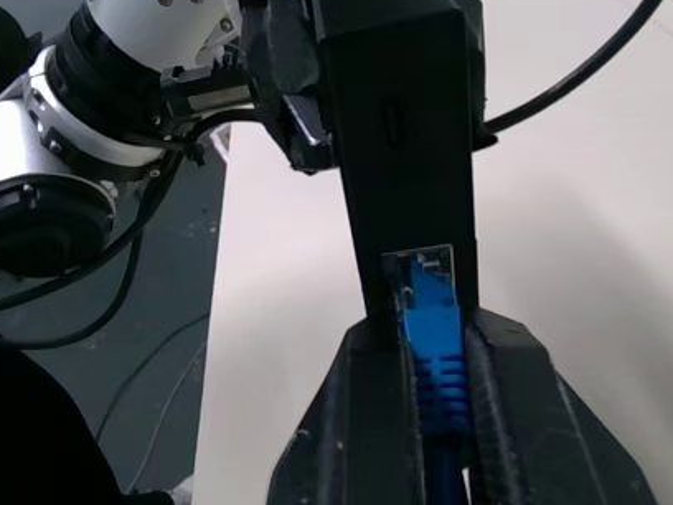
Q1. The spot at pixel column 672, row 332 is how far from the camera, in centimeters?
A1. Close to 29.9 centimeters.

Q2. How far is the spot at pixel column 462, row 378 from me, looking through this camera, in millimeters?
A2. 79 millimeters from the camera.

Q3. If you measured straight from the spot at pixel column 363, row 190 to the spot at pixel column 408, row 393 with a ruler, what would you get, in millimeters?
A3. They're about 32 millimeters apart.

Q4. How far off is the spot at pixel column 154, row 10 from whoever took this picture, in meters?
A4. Depth: 0.237 meters.

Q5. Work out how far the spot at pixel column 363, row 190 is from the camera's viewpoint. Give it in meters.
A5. 0.090 meters, roughly.

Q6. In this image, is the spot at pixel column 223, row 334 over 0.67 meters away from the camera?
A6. No

